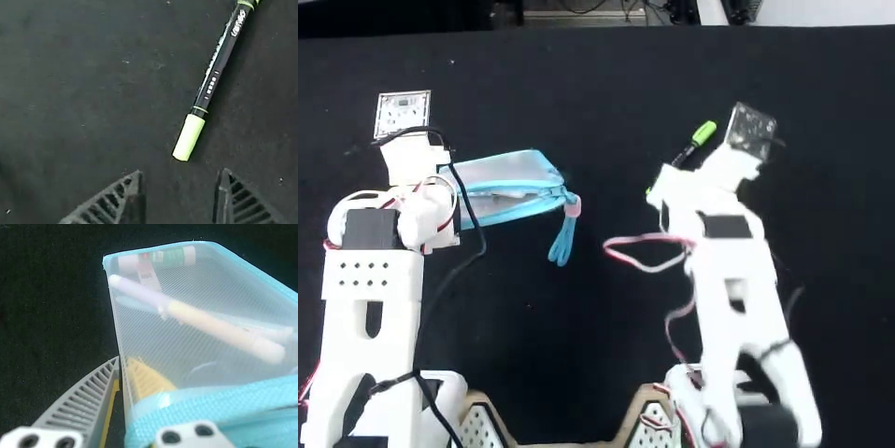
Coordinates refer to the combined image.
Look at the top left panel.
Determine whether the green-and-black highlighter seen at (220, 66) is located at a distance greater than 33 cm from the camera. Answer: No.
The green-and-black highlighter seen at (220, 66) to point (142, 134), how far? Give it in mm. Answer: 61
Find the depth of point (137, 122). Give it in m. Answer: 0.225
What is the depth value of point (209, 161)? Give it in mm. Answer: 203
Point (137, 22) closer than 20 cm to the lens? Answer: No.
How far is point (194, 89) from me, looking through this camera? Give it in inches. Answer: 8.4
